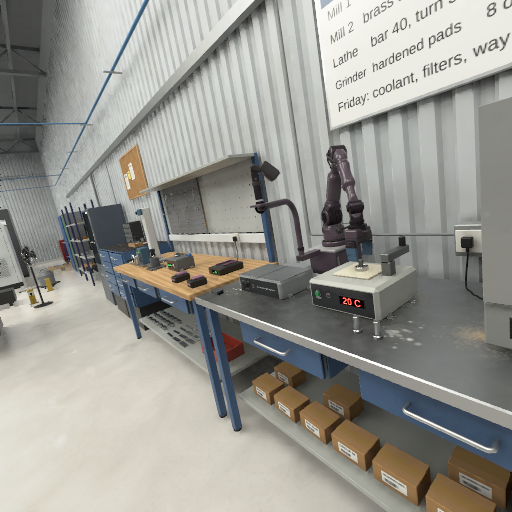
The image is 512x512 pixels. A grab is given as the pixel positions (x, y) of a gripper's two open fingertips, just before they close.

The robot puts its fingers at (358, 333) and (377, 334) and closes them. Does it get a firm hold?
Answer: No

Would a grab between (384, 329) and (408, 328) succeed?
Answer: No

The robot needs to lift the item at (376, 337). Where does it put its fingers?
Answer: [[368, 331], [386, 331]]

